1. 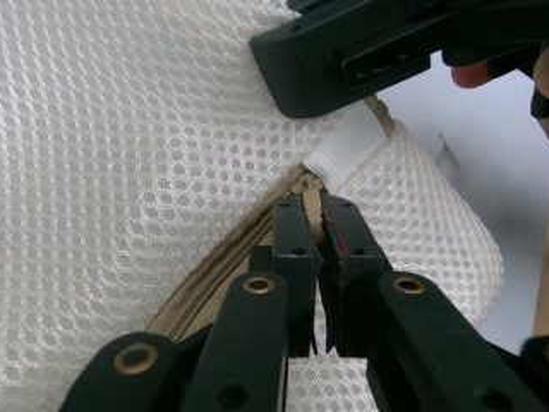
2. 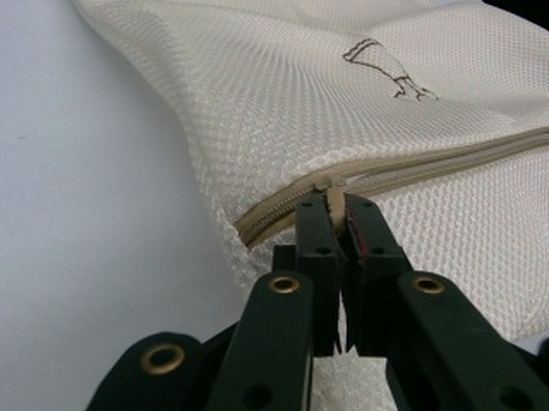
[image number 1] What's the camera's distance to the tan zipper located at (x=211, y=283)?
10.1 centimeters
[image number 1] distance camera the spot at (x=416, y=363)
5.1 centimeters
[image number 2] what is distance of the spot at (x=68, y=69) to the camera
22.3 centimeters
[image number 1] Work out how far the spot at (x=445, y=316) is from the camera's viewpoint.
5.7 centimeters
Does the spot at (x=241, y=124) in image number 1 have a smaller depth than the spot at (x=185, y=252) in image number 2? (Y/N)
Y
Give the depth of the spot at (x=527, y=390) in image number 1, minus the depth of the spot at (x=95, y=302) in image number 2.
-11.4 centimeters
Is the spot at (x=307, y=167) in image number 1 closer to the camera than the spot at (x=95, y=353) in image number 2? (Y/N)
Y
